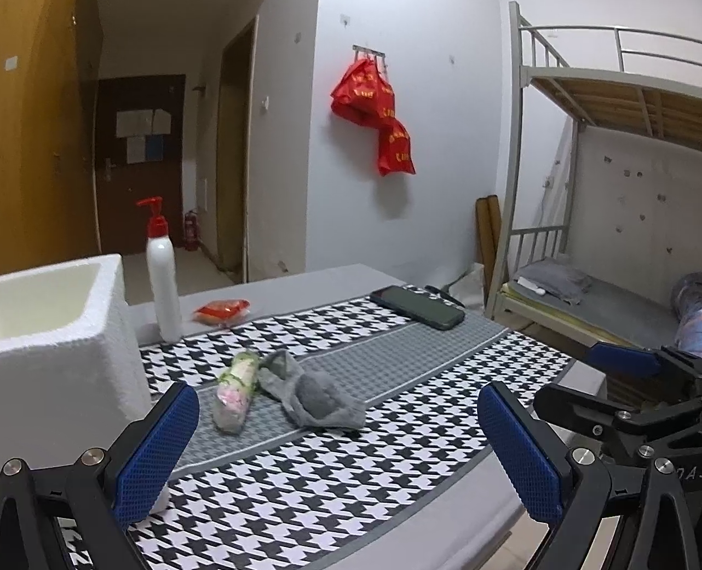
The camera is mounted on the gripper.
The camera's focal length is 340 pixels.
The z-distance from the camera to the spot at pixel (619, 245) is 65 inches.
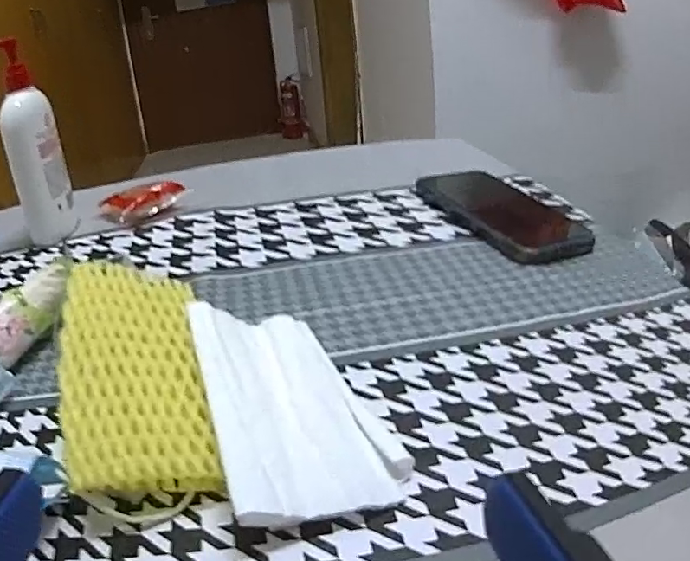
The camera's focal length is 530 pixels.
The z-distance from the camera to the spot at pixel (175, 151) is 148 inches.
